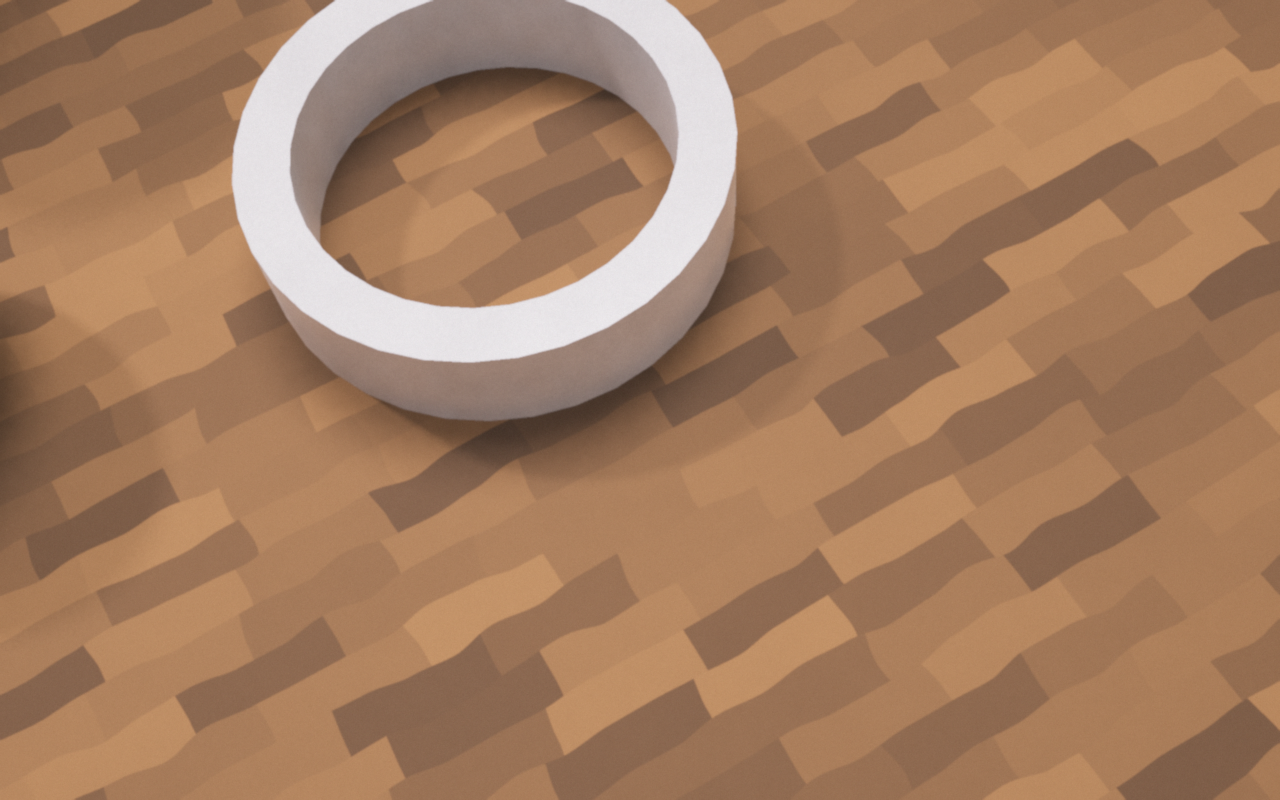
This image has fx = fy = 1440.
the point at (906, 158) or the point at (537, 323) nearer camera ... The point at (537, 323).
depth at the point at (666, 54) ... 11.3 in.
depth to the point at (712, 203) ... 10.6 in.
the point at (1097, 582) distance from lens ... 10.2 in.
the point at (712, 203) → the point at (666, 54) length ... 1.5 in.
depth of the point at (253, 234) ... 10.7 in.
